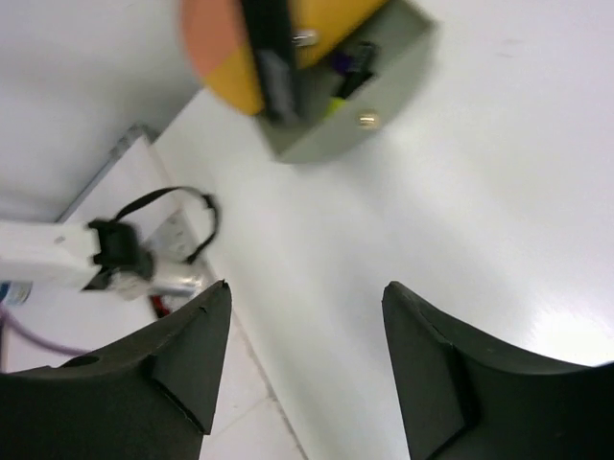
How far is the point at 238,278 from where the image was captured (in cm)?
53.2

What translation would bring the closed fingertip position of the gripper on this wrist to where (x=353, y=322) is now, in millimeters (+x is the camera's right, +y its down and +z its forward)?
(49, 81, 291)

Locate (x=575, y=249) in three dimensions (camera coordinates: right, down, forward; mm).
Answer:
(246, 14, 352)

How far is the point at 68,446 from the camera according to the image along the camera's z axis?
54mm

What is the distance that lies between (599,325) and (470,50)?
1.066ft

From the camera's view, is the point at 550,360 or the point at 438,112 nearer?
the point at 550,360

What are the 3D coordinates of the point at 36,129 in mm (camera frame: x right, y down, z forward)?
(-495, -188, 666)

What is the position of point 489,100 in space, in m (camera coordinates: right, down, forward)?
(0.196, -0.151, 0.418)

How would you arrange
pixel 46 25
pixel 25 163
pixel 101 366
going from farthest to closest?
pixel 25 163
pixel 46 25
pixel 101 366

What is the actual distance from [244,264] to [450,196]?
28.7cm

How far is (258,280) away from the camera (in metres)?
0.515

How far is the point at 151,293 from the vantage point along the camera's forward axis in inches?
20.36

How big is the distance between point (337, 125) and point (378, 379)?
0.282m

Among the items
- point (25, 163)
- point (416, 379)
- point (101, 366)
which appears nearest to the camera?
point (101, 366)

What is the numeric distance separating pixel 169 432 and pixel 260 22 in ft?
0.969

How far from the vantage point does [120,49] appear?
63.5 cm

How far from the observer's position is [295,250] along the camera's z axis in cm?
49.8

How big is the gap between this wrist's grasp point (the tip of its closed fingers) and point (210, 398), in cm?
5.2

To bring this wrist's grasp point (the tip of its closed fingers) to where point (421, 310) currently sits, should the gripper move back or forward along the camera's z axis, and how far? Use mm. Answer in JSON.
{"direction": "back", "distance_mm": 40}

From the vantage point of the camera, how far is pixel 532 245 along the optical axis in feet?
1.212

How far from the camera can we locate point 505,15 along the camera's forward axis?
1.410ft

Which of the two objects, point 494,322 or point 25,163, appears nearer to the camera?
point 494,322

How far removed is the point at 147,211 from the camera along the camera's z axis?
25.48 inches

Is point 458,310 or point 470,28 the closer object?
point 458,310

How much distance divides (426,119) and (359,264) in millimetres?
191

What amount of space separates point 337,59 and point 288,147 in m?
0.140

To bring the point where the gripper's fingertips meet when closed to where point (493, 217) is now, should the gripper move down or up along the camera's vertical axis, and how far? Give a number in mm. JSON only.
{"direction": "up", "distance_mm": 40}
